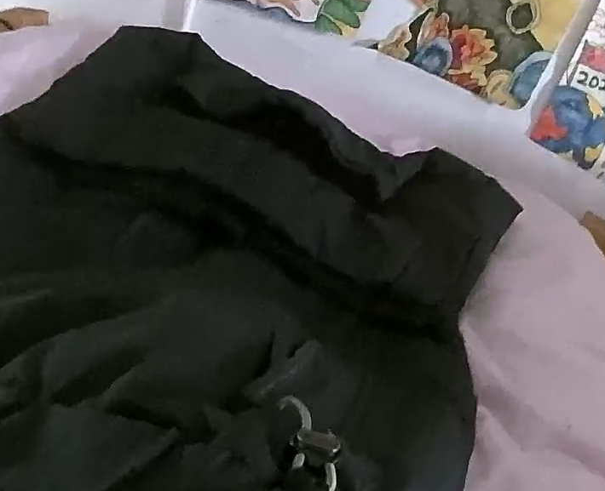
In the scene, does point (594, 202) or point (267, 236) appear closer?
point (267, 236)

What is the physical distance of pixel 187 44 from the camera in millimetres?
598

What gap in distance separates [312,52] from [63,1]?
49.8cm

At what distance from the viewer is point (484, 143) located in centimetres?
76.3

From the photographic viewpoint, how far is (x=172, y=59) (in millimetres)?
577

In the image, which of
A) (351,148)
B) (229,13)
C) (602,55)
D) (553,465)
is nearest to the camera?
(553,465)

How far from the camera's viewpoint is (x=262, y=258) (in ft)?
1.371

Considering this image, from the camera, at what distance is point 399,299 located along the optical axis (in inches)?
16.07

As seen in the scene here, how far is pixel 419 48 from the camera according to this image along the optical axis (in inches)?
28.96

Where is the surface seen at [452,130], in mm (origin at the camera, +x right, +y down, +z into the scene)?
(225, -186, 773)

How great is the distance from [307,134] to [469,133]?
366 millimetres

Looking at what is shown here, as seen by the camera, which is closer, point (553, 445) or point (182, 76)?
point (553, 445)

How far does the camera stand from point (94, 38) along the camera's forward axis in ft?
2.146

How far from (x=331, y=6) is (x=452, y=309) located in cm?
54.0

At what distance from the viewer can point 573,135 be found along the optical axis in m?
0.705

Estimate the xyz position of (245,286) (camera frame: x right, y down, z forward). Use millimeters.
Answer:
(-42, 30, 385)

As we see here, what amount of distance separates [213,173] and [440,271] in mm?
212
